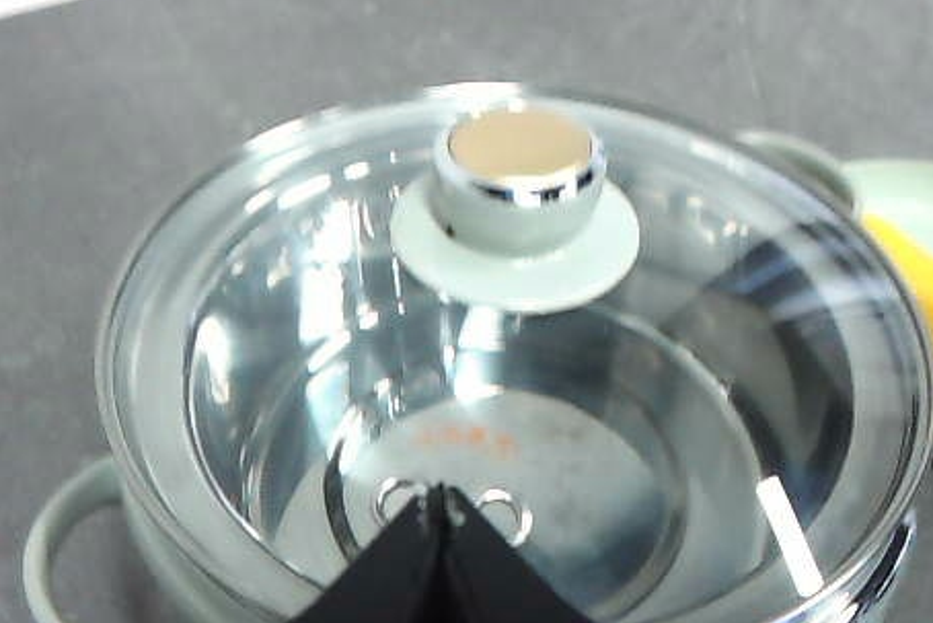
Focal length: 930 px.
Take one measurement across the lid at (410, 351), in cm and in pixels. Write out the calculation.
Physical span ≈ 23.8 cm
Endpoints: (110, 318), (931, 409)
Span in pixels = √((931 − 110)² + (409 − 318)²) = 826 px
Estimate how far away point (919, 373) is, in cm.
27.0
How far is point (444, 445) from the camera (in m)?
0.359
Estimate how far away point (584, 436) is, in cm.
36.6
